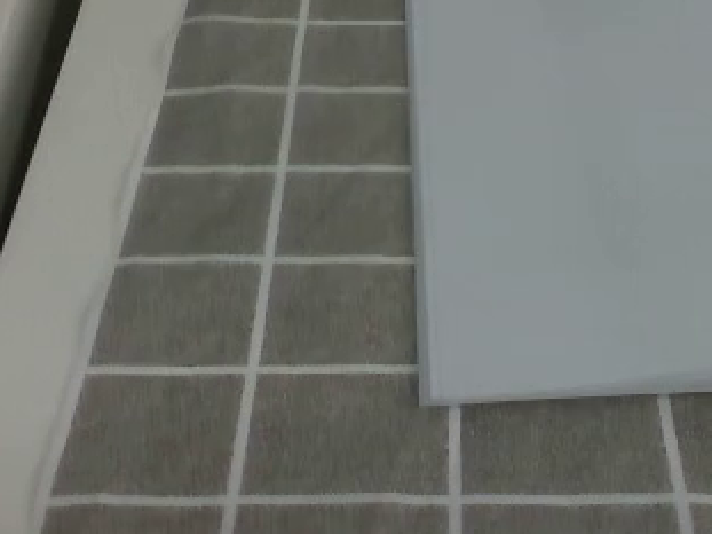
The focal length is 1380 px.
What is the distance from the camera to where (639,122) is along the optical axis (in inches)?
16.38

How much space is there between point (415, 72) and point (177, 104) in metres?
0.079

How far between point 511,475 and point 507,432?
1.4 centimetres

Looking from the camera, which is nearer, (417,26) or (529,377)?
(529,377)

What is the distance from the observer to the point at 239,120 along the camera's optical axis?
445mm

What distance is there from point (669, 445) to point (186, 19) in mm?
253

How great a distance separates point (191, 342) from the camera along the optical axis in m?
0.368

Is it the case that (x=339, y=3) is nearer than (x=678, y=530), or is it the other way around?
(x=678, y=530)

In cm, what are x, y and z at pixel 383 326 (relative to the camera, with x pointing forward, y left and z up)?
(36.7, -0.7, -1.6)

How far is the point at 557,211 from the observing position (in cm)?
39.0

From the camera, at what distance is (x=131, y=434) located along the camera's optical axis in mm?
345

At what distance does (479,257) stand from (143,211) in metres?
0.103

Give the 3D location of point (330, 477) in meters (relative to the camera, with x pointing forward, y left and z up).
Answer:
(0.329, 0.006, -0.050)

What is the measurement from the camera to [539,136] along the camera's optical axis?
0.418 meters

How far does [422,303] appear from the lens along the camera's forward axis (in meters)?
0.371

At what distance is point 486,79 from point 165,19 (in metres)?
0.124

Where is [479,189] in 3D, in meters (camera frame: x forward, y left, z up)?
(0.403, -0.036, 0.023)

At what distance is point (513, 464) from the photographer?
328 mm

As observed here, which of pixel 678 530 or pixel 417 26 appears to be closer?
pixel 678 530

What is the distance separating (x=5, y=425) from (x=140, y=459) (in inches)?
1.51

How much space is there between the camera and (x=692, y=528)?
309 mm
